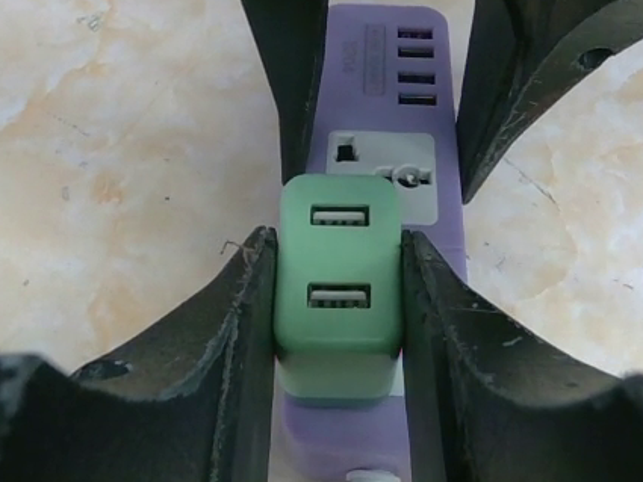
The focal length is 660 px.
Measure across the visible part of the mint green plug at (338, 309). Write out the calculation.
Real span ≈ 4.9 cm
Edge pixels: (338, 176), (338, 404)
Span in pixels = 404 - 176 = 228 px
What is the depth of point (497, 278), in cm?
21.6
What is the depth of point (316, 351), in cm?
12.3
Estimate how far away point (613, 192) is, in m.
0.236
